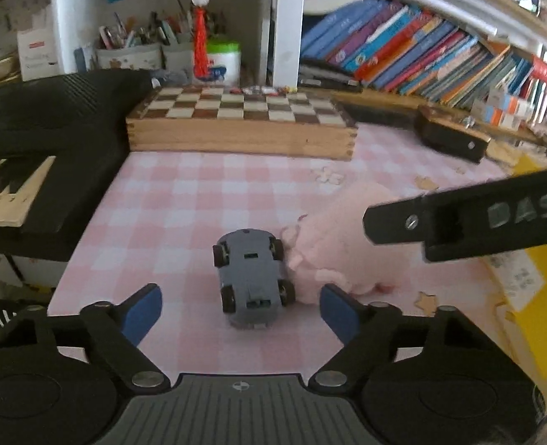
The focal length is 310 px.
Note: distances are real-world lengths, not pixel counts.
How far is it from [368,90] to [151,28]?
0.477m

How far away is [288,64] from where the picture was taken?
17.50 inches

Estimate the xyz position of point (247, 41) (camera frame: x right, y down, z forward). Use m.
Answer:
(-0.050, -0.401, 0.610)

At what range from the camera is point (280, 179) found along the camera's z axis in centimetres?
34.2

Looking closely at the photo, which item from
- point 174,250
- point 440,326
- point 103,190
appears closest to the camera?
point 440,326

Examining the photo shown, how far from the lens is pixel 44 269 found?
2.641 ft

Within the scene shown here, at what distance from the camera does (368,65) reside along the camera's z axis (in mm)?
525

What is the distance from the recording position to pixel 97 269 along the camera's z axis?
0.717 ft

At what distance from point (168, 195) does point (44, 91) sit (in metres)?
0.342

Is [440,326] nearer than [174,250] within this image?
Yes

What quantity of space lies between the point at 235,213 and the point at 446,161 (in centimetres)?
36.3

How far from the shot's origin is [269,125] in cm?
35.6

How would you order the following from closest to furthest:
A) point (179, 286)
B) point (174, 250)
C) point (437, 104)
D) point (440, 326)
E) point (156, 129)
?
point (440, 326) < point (179, 286) < point (174, 250) < point (156, 129) < point (437, 104)

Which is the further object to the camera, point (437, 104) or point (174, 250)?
point (437, 104)

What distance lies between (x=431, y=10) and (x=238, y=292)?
0.629 m

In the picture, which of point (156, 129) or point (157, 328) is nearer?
point (157, 328)

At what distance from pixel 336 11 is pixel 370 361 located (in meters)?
0.575

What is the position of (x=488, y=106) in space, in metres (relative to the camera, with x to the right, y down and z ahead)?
(0.487, -0.247, 0.538)

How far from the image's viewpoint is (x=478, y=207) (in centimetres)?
8.1

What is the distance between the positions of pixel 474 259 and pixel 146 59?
0.651 metres

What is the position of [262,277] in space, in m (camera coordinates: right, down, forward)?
(-0.006, 0.033, 0.184)

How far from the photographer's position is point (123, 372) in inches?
2.33

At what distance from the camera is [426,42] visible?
0.497 m
